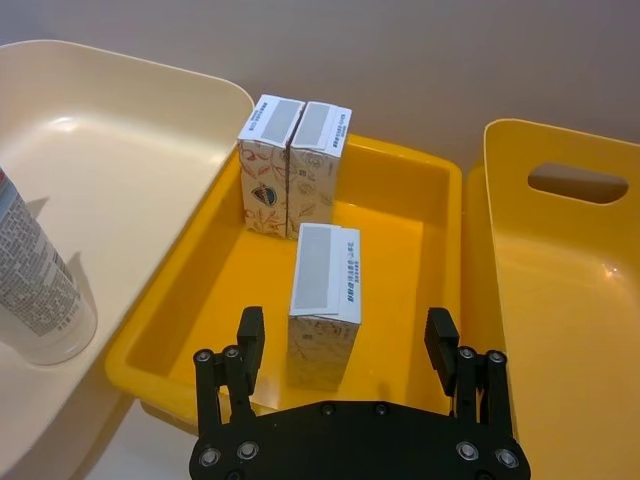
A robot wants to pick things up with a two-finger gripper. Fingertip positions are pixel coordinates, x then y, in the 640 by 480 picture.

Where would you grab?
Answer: [[273, 293], [370, 303]]

